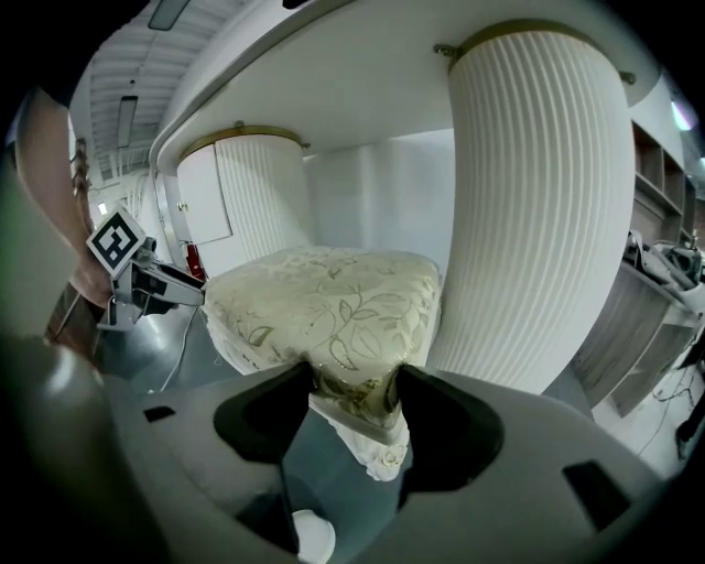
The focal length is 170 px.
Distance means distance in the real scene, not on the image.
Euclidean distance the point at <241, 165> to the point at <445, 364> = 591 mm.
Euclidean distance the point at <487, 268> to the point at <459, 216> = 85 mm.
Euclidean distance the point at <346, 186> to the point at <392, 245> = 306 mm.
